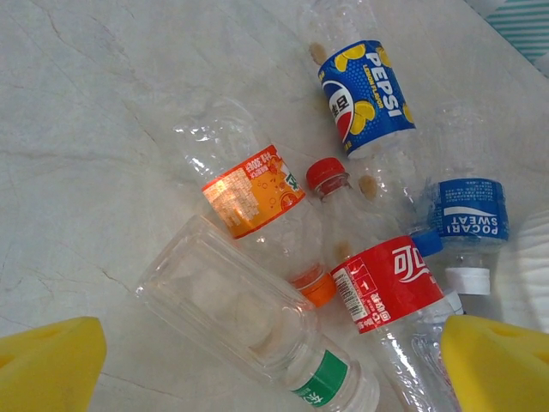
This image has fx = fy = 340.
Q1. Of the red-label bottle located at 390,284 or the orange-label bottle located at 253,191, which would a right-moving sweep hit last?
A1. The red-label bottle

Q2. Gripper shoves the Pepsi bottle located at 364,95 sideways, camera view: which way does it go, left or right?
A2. Right

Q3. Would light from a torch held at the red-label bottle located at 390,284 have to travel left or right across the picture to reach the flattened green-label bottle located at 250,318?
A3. Left

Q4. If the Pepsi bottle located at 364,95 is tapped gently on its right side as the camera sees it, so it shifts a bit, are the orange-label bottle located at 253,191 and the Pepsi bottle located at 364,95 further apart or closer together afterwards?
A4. Closer together

